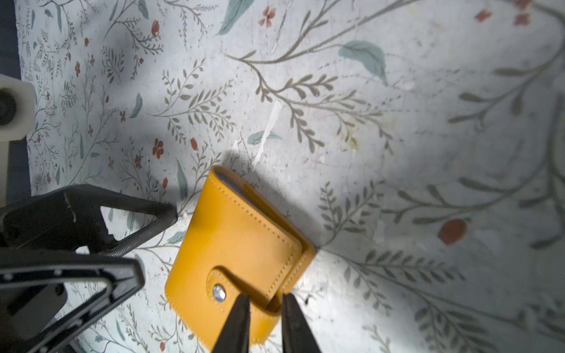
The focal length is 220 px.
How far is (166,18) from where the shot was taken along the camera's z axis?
0.563ft

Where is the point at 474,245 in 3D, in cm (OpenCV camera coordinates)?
(7.3, 2.5, 9.0)

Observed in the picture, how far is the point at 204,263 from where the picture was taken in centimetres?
13.7

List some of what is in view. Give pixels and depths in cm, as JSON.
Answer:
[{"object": "snap", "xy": [218, 291], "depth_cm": 12.8}, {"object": "strap", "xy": [234, 277], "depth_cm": 12.7}]

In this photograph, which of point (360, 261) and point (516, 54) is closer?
point (516, 54)

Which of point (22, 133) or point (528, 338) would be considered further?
point (22, 133)

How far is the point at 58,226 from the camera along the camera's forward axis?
0.492ft

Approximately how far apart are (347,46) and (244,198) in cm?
8.8

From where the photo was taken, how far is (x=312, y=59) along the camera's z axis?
116 millimetres

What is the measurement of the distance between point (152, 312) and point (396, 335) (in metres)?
0.21

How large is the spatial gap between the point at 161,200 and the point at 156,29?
0.444 ft

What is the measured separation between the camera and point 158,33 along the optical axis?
17.8 cm

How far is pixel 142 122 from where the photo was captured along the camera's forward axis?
19.8 cm

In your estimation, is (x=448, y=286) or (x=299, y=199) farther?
(x=299, y=199)

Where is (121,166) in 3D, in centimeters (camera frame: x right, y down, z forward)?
(-17.0, -1.0, 22.2)

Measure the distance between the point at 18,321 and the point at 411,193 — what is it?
208 millimetres

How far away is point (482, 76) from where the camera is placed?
0.283ft

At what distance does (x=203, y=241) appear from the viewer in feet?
0.45
